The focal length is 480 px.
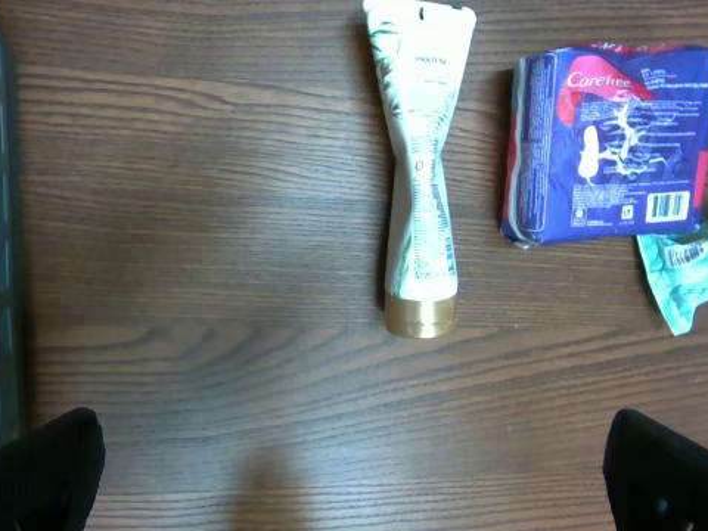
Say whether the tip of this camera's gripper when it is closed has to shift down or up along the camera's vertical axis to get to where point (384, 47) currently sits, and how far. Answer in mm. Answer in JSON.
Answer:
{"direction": "up", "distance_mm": 163}

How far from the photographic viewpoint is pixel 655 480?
0.077 m

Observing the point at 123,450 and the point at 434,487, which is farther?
the point at 434,487

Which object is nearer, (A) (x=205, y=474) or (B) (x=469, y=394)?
(A) (x=205, y=474)

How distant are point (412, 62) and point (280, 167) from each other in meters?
0.106

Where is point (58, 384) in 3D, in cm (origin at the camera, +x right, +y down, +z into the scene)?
(-19.6, 7.9, 31.2)

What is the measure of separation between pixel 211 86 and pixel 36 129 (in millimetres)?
110

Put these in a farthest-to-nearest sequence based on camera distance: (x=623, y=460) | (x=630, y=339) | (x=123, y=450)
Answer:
(x=630, y=339), (x=123, y=450), (x=623, y=460)

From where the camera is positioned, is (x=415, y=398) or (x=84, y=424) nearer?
(x=84, y=424)

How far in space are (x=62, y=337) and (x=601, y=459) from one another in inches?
12.72

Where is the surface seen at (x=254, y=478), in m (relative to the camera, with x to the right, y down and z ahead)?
(-0.072, 0.154, 0.344)

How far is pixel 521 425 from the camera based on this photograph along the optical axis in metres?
0.379

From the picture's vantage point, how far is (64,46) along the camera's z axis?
28.7 centimetres

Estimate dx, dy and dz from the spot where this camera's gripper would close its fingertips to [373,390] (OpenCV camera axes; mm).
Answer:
(17, 58, 257)

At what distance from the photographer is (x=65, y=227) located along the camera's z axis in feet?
0.985

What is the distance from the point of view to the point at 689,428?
16.15 inches

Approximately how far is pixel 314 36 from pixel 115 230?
7.15 inches

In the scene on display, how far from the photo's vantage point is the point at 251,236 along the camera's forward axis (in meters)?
0.322

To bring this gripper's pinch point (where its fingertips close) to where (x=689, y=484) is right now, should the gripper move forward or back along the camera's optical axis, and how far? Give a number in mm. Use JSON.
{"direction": "back", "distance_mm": 23}

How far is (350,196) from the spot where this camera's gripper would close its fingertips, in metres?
0.250

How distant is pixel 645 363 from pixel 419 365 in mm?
194

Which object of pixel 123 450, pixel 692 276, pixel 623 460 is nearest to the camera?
pixel 623 460

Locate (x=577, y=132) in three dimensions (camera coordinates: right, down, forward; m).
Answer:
(0.136, -0.081, 0.293)

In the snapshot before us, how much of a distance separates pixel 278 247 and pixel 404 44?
0.150 metres

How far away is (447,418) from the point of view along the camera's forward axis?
367mm

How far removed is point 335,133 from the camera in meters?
0.324

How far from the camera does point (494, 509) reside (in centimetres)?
38.4
